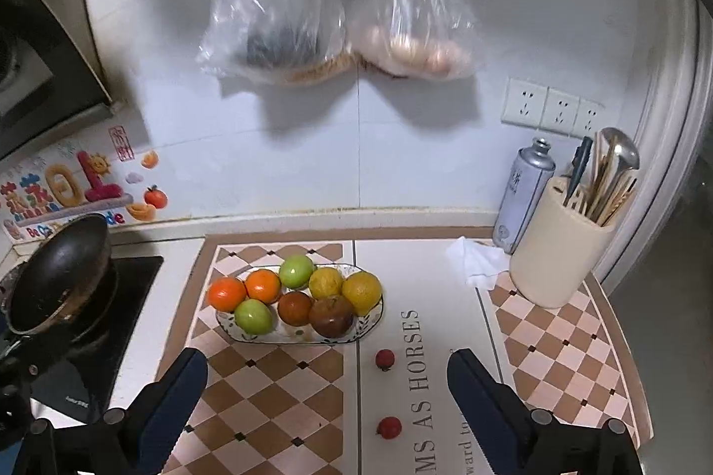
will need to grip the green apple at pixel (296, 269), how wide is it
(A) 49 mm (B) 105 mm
A

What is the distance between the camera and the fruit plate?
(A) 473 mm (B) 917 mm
A

